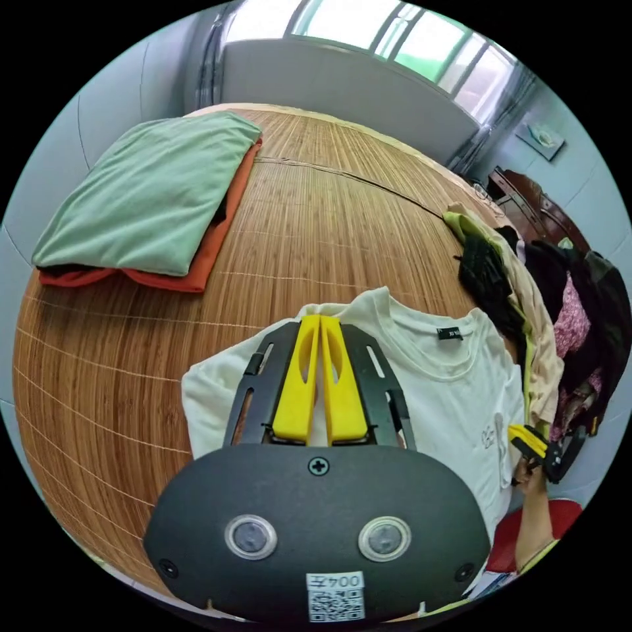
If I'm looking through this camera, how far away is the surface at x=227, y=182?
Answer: around 18.9 cm
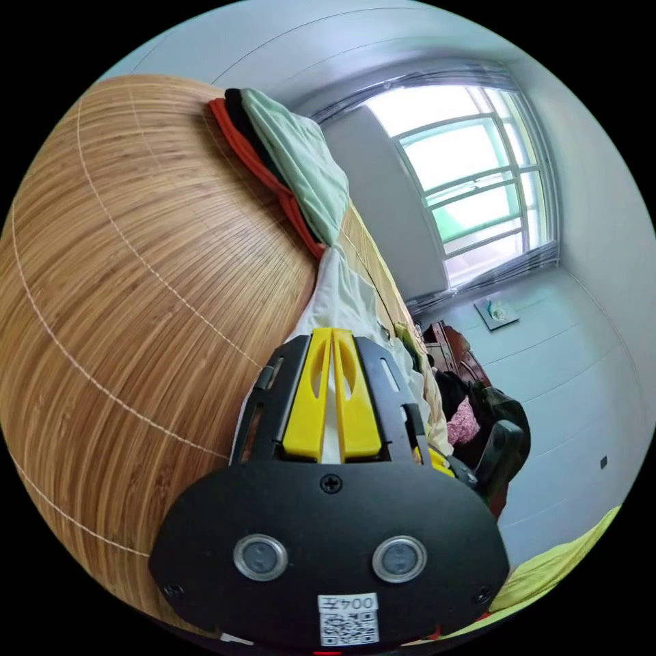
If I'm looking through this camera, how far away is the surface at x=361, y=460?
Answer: around 6.1 cm
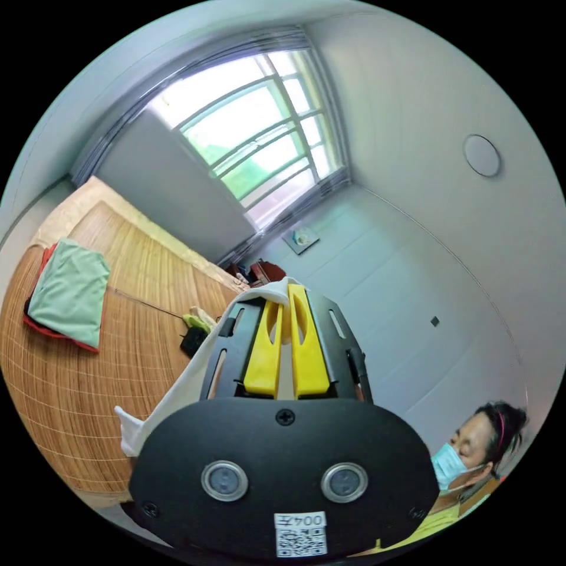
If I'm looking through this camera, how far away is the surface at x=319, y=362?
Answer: around 7.1 cm
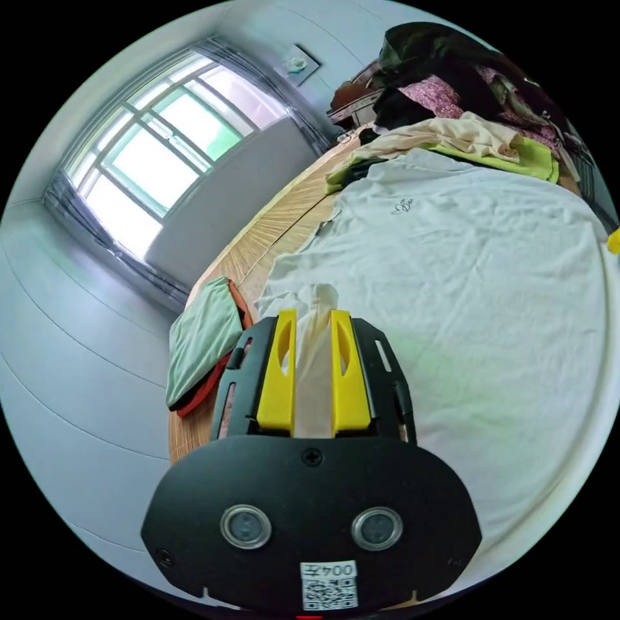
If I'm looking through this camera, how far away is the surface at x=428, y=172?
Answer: around 30.4 cm
